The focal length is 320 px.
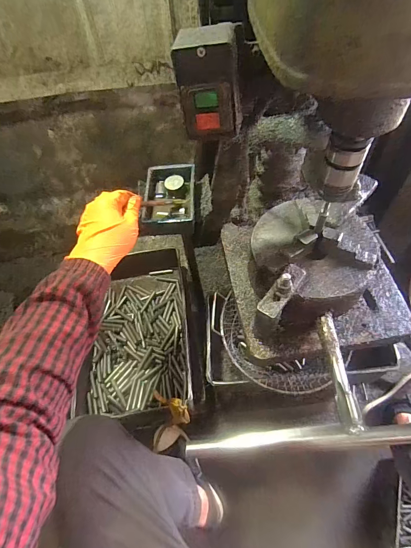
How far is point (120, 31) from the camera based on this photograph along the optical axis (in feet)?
3.159

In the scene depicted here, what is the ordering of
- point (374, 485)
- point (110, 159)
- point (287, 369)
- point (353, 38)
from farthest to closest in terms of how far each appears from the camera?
point (110, 159)
point (374, 485)
point (287, 369)
point (353, 38)

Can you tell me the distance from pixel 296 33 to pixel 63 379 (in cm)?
39.1

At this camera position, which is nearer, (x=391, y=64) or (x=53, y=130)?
(x=391, y=64)

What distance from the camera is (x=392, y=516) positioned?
102.5 cm

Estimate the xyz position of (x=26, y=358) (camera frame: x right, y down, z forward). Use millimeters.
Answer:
(-191, 91, 339)

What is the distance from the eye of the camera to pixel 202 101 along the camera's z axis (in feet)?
1.016

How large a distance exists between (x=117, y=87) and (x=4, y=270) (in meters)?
1.306

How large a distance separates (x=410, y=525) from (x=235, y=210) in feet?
4.068

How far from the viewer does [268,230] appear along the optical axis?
525 mm

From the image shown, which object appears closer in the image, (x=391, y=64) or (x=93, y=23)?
(x=391, y=64)

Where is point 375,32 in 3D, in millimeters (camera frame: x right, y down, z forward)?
(99, -141, 185)

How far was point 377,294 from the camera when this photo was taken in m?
0.533

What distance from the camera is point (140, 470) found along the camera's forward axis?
524mm

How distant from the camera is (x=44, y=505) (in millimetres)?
266

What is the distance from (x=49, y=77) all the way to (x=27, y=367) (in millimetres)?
1057

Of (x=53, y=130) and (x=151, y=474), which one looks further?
(x=53, y=130)

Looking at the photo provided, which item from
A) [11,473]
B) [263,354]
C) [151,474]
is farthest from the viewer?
[151,474]

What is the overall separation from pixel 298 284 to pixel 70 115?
1.148 meters

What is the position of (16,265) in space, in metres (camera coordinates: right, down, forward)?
(-1.086, -0.050, 1.829)

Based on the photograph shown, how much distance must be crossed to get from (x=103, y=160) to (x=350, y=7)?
4.530 ft

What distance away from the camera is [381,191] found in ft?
4.196

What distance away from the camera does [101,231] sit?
45.2 centimetres
